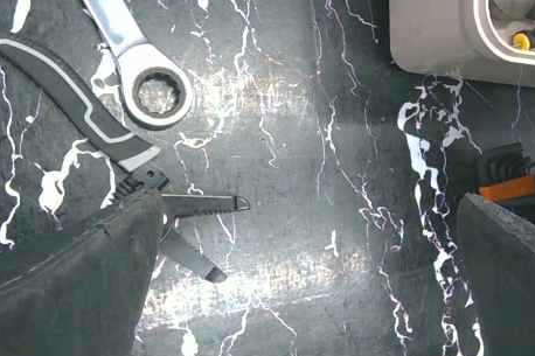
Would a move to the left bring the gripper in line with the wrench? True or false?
True.
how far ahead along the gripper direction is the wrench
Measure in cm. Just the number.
12.0
